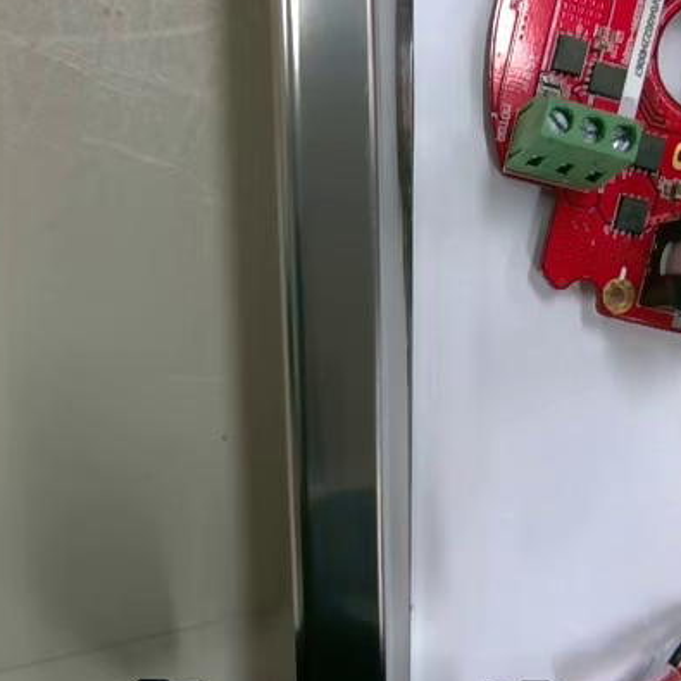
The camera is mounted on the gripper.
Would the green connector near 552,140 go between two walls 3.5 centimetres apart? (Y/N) Y
